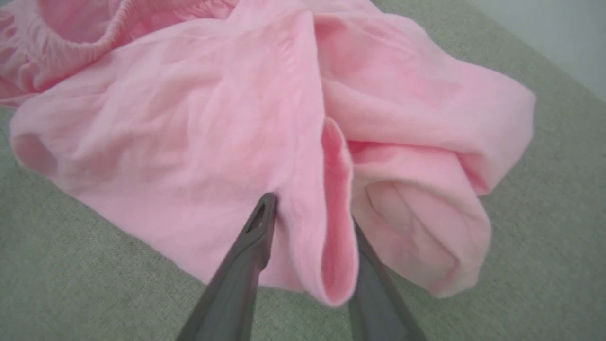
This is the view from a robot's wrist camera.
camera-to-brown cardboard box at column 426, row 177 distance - Not found.
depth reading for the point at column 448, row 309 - 12 cm.
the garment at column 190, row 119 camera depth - 13 cm.
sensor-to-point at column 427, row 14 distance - 20 cm.
